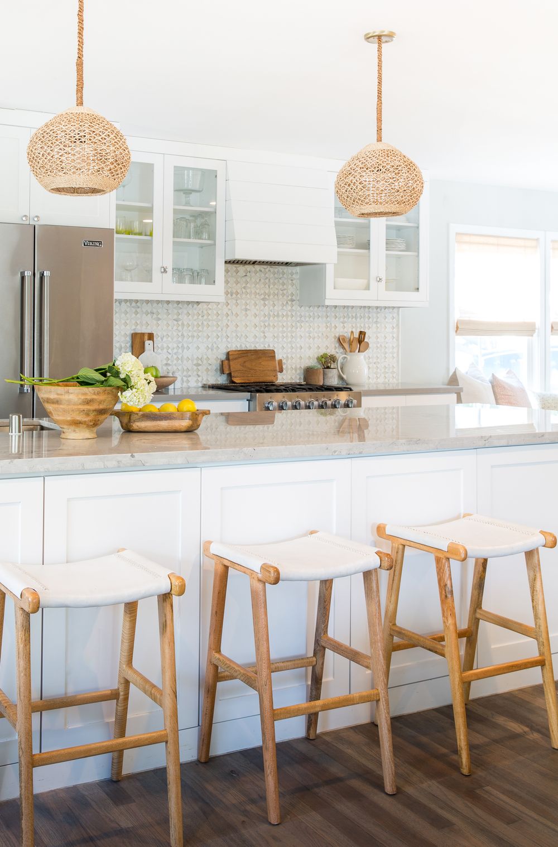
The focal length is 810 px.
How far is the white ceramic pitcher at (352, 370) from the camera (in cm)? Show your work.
Opposite edges: (353, 352), (353, 388)
Real span: about 25.1 cm
Span in pixels = 388 - 352 = 36 px
Distance = focal length * real span / span in pixels = 810 * 25.1 / 36 = 564.8 cm
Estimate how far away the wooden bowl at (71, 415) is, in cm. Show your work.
Opposite edges: (34, 387), (119, 392)
Real span: about 25.1 cm
Span in pixels = sqrt((119 - 34)^2 + (392 - 387)^2) = 85 px
Distance = focal length * real span / span in pixels = 810 * 25.1 / 85 = 239.2 cm
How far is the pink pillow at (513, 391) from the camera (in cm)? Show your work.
Opposite edges: (491, 375), (531, 407)
Real span: about 38.2 cm
Span in pixels = sqrt((531 - 491)^2 + (407 - 375)^2) = 51 px
Distance = focal length * real span / span in pixels = 810 * 38.2 / 51 = 606.7 cm
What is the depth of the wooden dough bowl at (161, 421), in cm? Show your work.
Opposite edges: (111, 415), (208, 415)
Real span: about 31.6 cm
Span in pixels = 208 - 111 = 97 px
Distance = focal length * real span / span in pixels = 810 * 31.6 / 97 = 263.9 cm
